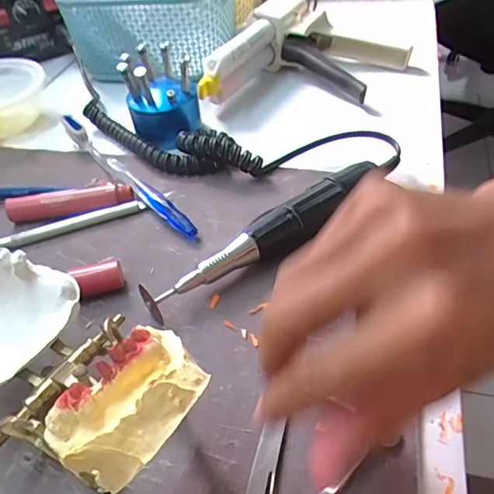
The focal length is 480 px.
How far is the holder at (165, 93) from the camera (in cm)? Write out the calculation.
Edges: (141, 42), (172, 150)
Actual span across the line of sight ~ 9.3 cm
Span in pixels = sqrt((172 - 141)**2 + (150 - 42)**2) = 112 px
Depth = focal length * actual span / span in pixels = 480 * 9.3 / 112 = 39.9 cm
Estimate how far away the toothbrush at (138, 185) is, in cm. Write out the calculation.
Edges: (61, 122), (198, 239)
Actual span across the line of sight ~ 13.6 cm
Span in pixels = sqrt((198 - 61)**2 + (239 - 122)**2) = 180 px
Depth = focal length * actual span / span in pixels = 480 * 13.6 / 180 = 36.3 cm
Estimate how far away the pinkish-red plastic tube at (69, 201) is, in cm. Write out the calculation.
Edges: (5, 212), (132, 193)
Actual span across the line of sight ~ 9.2 cm
Span in pixels = sqrt((132 - 5)**2 + (212 - 193)**2) = 128 px
Depth = focal length * actual span / span in pixels = 480 * 9.2 / 128 = 34.5 cm
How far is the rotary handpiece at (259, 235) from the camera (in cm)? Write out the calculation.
Edges: (143, 299), (377, 167)
Actual span across the line of sight ~ 16.5 cm
Span in pixels = sqrt((377 - 143)**2 + (299 - 167)**2) = 269 px
Depth = focal length * actual span / span in pixels = 480 * 16.5 / 269 = 29.4 cm
